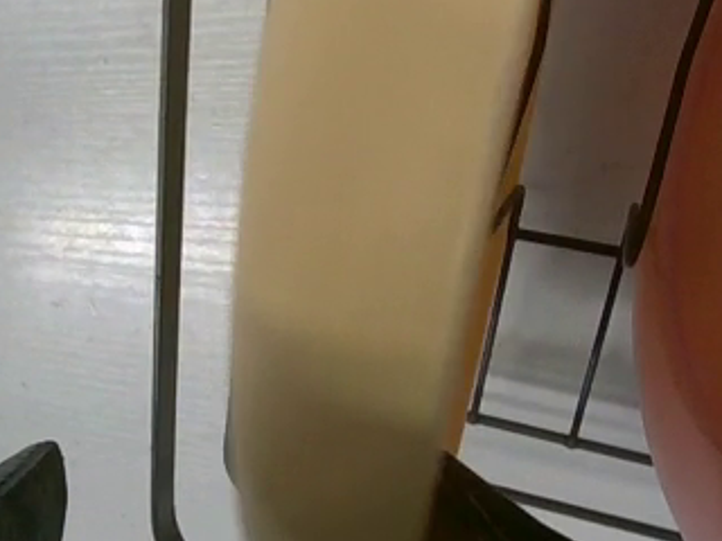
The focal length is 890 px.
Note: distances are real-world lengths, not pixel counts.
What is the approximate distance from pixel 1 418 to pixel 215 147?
0.518ft

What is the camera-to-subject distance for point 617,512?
0.999ft

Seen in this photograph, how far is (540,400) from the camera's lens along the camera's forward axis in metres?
0.297

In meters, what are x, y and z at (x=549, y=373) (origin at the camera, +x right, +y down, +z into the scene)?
(0.060, 0.034, 0.294)

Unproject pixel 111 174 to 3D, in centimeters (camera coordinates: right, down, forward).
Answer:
(-8.9, -3.4, 31.2)

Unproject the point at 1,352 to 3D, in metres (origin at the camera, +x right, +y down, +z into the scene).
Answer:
(-0.147, 0.033, 0.348)

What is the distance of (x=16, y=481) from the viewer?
11.8 cm

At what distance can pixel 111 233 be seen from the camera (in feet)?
1.046

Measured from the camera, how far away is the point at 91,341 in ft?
1.101

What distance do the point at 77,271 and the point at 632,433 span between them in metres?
0.204

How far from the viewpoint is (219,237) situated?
0.309 metres

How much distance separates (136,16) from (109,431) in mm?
160

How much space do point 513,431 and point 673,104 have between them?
114 millimetres

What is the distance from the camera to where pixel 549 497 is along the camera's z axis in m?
0.309

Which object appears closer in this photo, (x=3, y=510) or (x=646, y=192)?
(x=3, y=510)

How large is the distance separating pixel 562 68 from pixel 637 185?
40mm

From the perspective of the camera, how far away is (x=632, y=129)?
266 millimetres

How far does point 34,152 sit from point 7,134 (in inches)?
0.48

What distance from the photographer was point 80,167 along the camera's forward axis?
0.314 meters
